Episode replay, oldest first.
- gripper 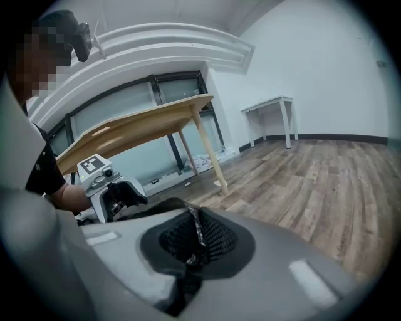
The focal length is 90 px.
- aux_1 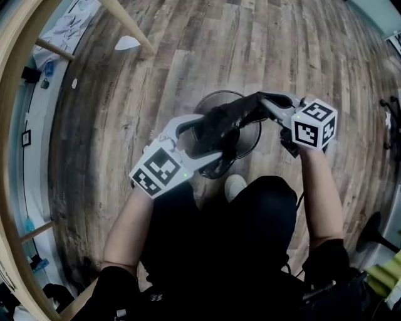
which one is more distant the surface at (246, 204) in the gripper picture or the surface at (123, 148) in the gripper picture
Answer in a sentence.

Seen from the camera, of the surface at (246, 204) in the gripper picture and the surface at (123, 148) in the gripper picture the further one is the surface at (123, 148) in the gripper picture.

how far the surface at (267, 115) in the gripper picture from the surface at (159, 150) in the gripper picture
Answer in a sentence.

The segment joining the surface at (267, 115) in the gripper picture and the surface at (159, 150) in the gripper picture has a length of 233.5 centimetres.

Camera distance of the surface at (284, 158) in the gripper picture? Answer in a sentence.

Looking through the camera, the surface at (284, 158) in the gripper picture is about 94.7 centimetres away.

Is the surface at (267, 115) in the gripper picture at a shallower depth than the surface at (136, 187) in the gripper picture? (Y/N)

N

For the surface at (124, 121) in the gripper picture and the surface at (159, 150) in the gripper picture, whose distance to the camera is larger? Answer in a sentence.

Between the surface at (124, 121) in the gripper picture and the surface at (159, 150) in the gripper picture, the more distant from the lens is the surface at (159, 150) in the gripper picture.

